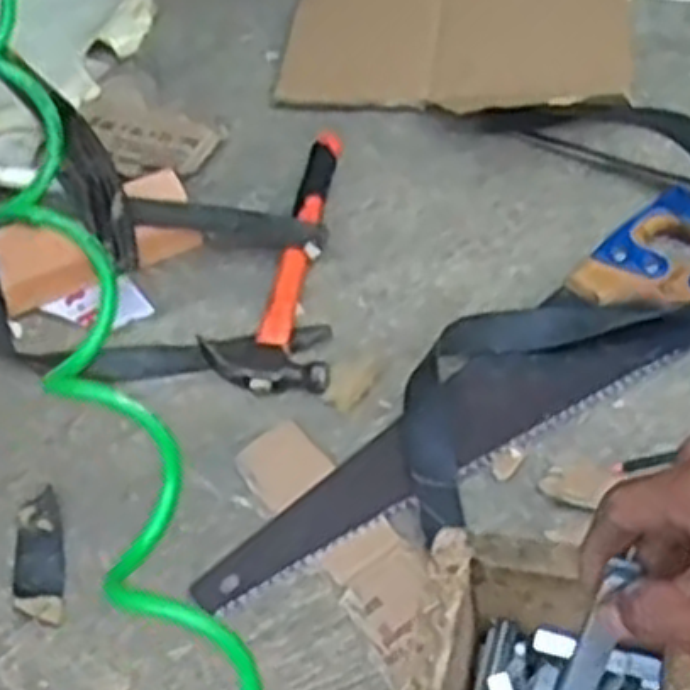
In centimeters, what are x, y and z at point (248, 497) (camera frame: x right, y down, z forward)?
(-6.5, 10.3, 79.2)

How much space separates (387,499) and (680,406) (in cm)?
21.8

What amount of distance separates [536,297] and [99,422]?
33.5cm

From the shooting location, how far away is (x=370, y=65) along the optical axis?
1079mm

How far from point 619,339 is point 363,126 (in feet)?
0.988

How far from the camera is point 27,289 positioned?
0.901 meters

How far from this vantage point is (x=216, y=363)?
85.9 centimetres

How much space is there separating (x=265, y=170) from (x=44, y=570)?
1.267 ft

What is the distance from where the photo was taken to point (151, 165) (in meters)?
0.992

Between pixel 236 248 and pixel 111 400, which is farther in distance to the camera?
pixel 236 248

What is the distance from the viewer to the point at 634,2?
1064 mm

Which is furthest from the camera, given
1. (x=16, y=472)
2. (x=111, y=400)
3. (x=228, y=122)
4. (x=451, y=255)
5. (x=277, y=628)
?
(x=228, y=122)

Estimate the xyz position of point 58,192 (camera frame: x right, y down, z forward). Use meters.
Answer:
(-0.226, -0.120, 0.958)

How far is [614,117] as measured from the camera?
38.07 inches

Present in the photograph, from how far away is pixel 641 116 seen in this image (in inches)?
37.79

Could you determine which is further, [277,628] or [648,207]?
[648,207]

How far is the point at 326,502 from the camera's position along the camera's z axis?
782 millimetres

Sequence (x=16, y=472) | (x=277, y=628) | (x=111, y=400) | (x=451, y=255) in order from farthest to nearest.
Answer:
(x=451, y=255) > (x=16, y=472) > (x=277, y=628) > (x=111, y=400)

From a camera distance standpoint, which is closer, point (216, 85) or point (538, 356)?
point (538, 356)

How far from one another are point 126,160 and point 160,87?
0.104m

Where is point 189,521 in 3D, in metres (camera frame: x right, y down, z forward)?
(-0.103, 0.117, 0.784)

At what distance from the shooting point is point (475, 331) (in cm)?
84.0

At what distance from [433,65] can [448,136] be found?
100 millimetres
